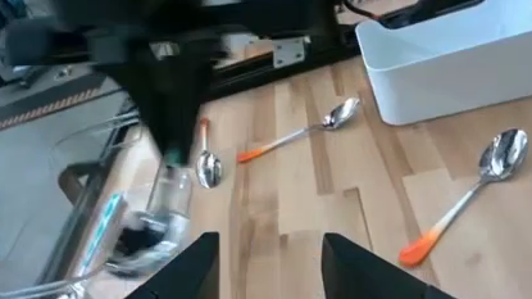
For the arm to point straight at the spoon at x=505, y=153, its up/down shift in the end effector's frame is 53mm down.
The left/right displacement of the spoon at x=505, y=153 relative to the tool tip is 238mm right.
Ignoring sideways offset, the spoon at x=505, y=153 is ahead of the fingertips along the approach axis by 267mm.
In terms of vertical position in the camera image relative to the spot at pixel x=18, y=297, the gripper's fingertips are further up.
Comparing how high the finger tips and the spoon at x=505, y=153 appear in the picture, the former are lower.
